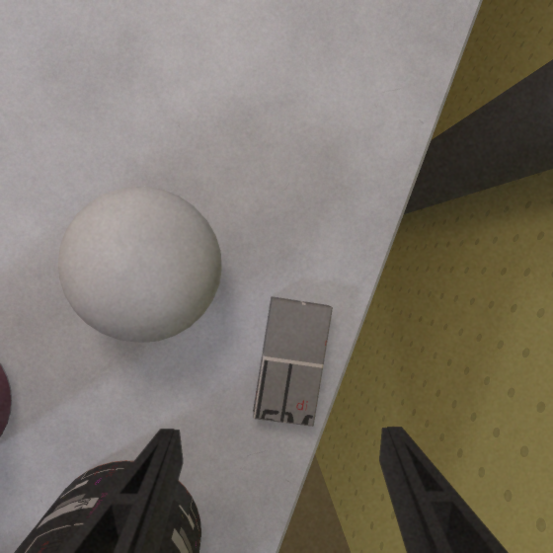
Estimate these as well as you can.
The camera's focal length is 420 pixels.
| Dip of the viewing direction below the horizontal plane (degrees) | 85 |
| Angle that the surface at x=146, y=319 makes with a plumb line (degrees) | 51 |
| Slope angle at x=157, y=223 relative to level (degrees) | 37 |
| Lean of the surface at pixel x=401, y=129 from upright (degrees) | 90 |
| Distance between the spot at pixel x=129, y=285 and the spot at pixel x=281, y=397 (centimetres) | 9.4 |
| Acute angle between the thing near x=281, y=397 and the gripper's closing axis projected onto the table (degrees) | 80 |
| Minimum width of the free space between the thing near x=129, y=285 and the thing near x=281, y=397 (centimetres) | 2.8 |
